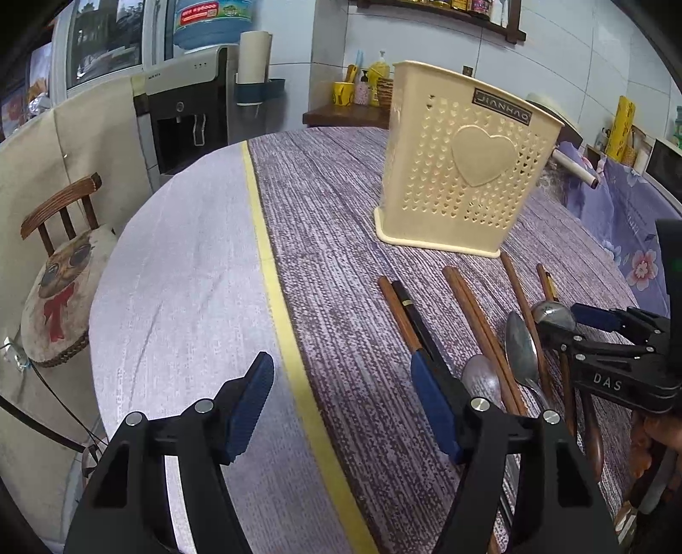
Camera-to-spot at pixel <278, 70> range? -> approximately 63.6 cm
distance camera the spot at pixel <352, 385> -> approximately 13.7 cm
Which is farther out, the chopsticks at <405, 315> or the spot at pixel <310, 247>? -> the spot at pixel <310, 247>
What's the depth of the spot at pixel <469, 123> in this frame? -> approximately 14.2 cm
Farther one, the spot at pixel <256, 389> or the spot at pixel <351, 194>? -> the spot at pixel <351, 194>
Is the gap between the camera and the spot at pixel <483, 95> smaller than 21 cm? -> yes
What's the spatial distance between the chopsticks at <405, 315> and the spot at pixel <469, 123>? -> approximately 14.5 cm
